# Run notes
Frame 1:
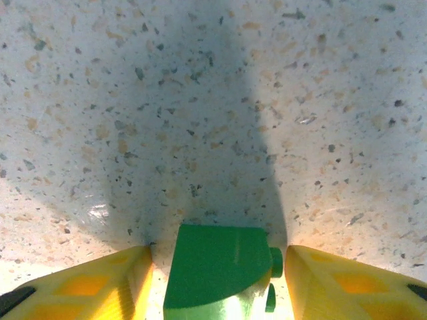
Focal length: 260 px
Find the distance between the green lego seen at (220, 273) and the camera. Estimated at 69 millimeters.
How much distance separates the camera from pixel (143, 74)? It's roughly 69 millimeters from the lens.
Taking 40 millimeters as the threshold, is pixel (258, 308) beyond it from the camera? Yes
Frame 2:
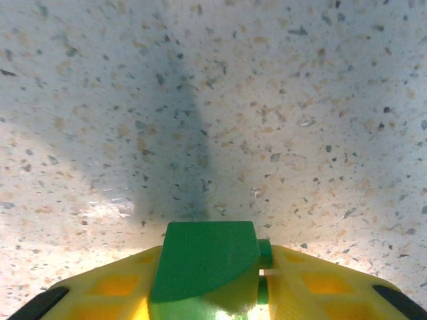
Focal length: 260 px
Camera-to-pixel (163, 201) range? 93 millimeters, roughly.
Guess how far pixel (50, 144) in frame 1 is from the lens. That's 78 millimeters.
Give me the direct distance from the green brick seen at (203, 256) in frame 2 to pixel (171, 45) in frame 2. I'd say 62 millimeters.
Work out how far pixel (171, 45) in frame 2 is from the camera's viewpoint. Pixel (171, 45) in frame 2 sits about 74 millimeters away.
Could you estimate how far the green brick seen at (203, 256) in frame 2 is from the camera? Roughly 77 millimeters from the viewpoint.
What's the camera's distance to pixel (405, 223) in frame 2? Close to 98 millimeters.
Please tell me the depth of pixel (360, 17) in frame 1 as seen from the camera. Somewhere near 64 millimeters.
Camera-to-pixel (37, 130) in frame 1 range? Maybe 76 millimeters.
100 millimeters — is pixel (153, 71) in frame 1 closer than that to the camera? Yes
